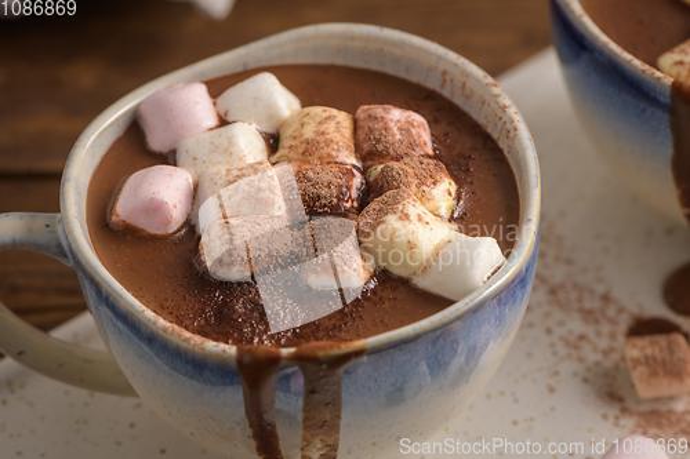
Q: Estimate the pink marshmallow @ (x=155, y=200)'s real width, not how big it looks in the image. Give it in m. Return JSON.
A: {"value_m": 0.020}
Q: the marshmallow @ (x=400, y=232), width
Give it in m. Return JSON.
A: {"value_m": 0.018}
Q: How long is the mug rim @ (x=358, y=345), as best you can tell? Give it in m. Return JSON.
A: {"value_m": 0.099}
Q: Find the depth of the mug rim @ (x=358, y=345). Give it in m. Return JSON.
A: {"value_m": 0.229}
Q: Quick one: depth of the pink marshmallow @ (x=155, y=200)? Give it in m. Return JSON.
A: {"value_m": 0.260}
